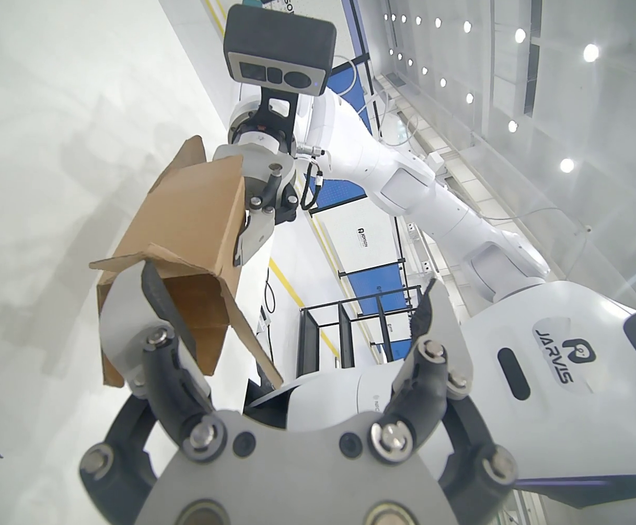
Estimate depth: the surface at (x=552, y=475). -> 27.2 centimeters
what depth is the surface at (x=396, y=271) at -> 391.0 centimeters
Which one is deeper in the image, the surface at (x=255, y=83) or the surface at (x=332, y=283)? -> the surface at (x=332, y=283)
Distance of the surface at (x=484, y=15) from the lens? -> 348.0 centimeters
